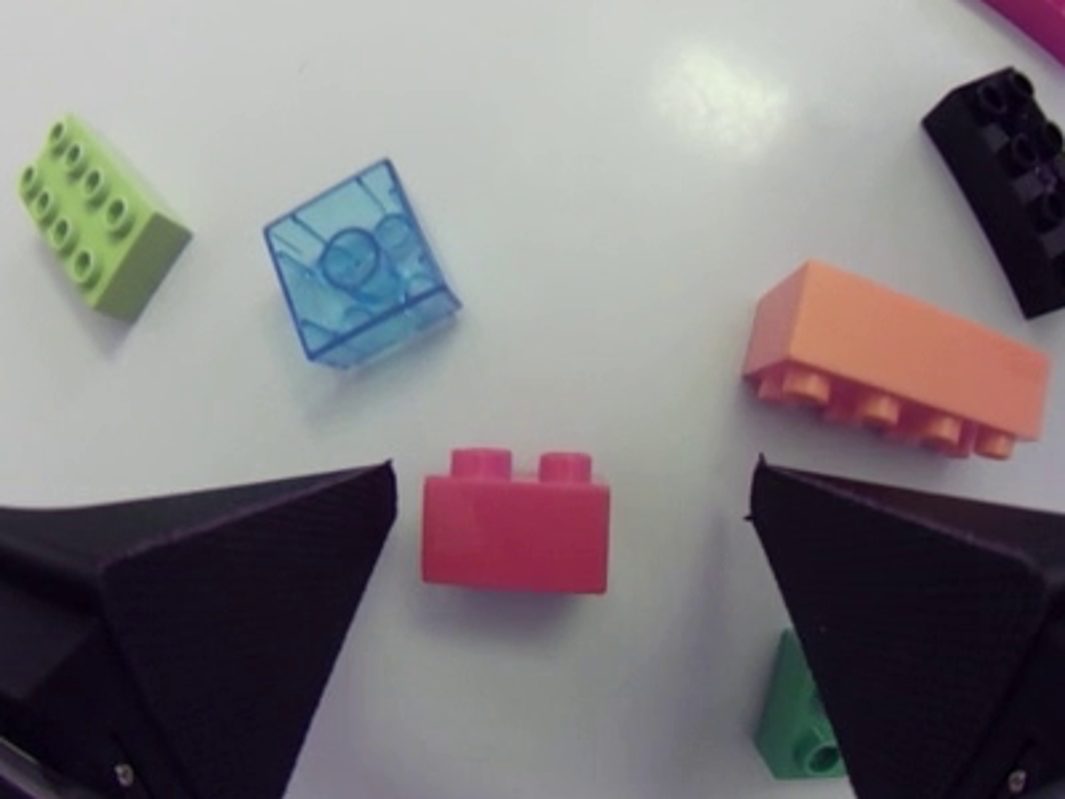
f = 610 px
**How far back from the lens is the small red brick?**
9.5 centimeters

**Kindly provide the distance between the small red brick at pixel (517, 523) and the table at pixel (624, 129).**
9.5 centimeters

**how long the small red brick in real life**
3.1 centimeters

